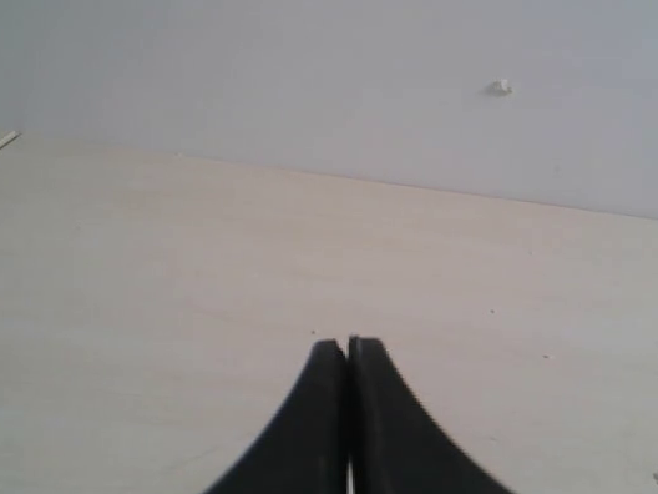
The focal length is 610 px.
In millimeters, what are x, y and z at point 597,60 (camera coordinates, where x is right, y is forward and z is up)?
(275, 620, 191)

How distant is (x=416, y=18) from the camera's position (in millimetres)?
601

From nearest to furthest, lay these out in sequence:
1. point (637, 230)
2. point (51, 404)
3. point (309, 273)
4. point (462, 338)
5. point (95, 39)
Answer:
point (51, 404), point (462, 338), point (309, 273), point (95, 39), point (637, 230)

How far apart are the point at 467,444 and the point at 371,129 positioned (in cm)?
38.4

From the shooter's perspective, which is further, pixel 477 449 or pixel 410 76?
pixel 410 76

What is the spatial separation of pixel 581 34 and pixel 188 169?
0.430 m

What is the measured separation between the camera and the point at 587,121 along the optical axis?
2.162ft

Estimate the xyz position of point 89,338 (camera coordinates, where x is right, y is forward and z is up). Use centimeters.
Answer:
(-16.2, 42.3, -6.1)

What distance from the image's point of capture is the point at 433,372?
437 mm

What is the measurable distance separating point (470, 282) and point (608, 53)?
287 millimetres

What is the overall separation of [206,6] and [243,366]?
371 millimetres

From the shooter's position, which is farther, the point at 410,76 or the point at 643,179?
the point at 643,179

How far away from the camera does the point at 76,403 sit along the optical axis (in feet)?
1.230

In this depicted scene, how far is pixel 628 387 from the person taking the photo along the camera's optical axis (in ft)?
1.477

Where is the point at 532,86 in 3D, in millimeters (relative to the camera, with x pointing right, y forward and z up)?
(214, 638, 169)

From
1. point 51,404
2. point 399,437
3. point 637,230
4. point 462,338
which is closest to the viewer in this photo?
point 399,437

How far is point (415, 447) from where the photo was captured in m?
0.079

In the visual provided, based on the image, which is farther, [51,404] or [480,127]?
[480,127]

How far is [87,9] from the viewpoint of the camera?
0.607 m

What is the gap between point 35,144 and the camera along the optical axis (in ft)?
2.214

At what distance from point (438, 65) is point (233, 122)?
0.749 ft

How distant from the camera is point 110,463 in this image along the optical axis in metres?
0.342

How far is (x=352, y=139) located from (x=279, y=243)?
7.16 inches
